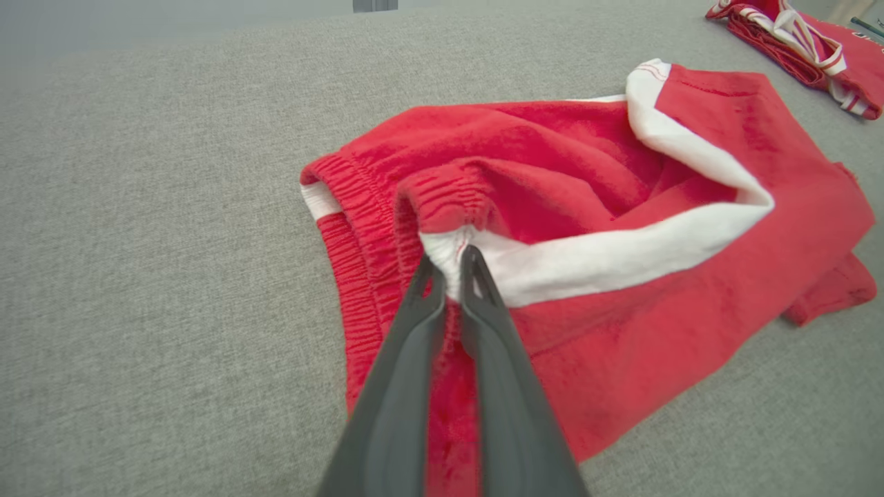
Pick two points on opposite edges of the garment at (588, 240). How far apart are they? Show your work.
True size ≈ 15.9 cm
Endpoints: (545, 101), (644, 417)
Size in pixels = √((644 − 545)² + (417 − 101)²) = 331 px
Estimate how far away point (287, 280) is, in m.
0.145
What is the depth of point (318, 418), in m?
0.121
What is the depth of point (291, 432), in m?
0.118
